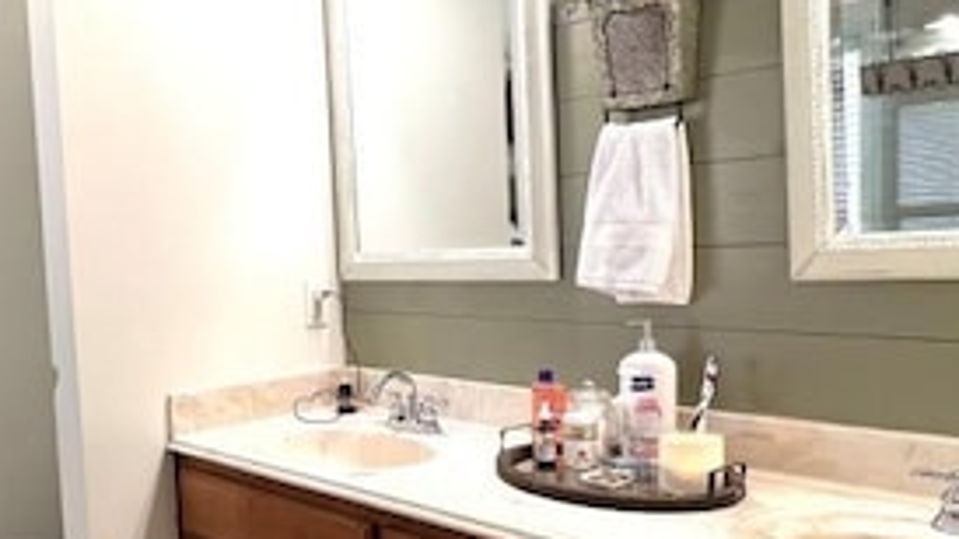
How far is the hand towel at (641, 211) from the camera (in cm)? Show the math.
Edges: (638, 120), (633, 305)
Actual span ≈ 34.3 cm
Span in pixels = √((638 − 633)² + (305 − 120)²) = 185 px
Focal length ≈ 900 px
Distance from the camera = focal length × actual span / span in pixels = 900 × 34.3 / 185 = 166.9 cm
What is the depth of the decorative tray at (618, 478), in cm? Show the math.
Edges: (495, 458), (746, 495)
Actual span ≈ 40.8 cm
Span in pixels = √((746 − 495)² + (495 − 458)²) = 254 px
Distance from the camera = focal length × actual span / span in pixels = 900 × 40.8 / 254 = 144.6 cm
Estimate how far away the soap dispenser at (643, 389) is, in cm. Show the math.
Edges: (646, 318), (646, 462)
Actual span ≈ 24.9 cm
Span in pixels = 462 − 318 = 144 px
Distance from the camera = focal length × actual span / span in pixels = 900 × 24.9 / 144 = 155.6 cm
